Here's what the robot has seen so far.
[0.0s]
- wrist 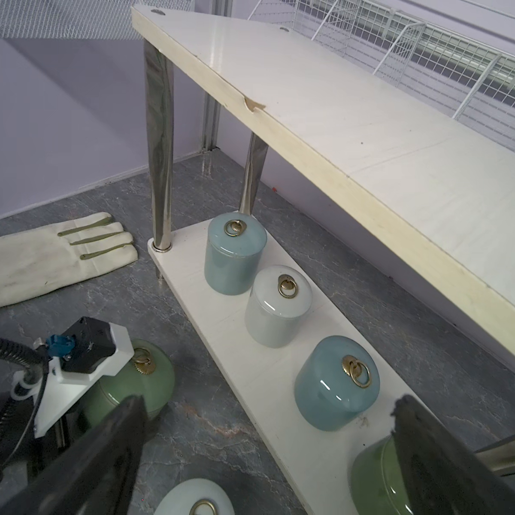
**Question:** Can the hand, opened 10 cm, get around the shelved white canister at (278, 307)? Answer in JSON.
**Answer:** {"value": true}

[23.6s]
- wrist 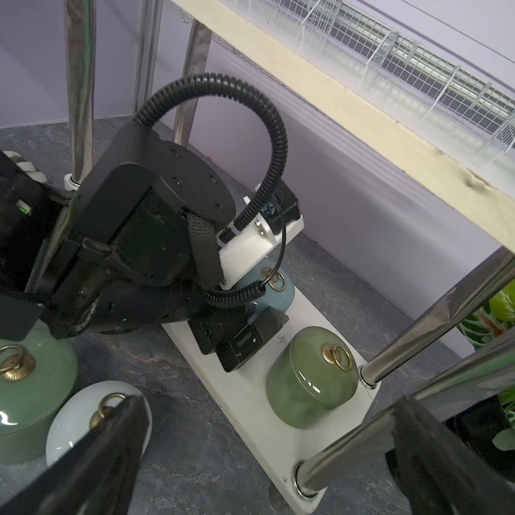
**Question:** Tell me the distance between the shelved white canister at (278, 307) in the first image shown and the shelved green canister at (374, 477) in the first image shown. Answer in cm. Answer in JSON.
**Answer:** {"value_cm": 17.3}

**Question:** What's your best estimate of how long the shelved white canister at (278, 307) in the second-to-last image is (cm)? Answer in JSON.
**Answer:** {"value_cm": 10.1}

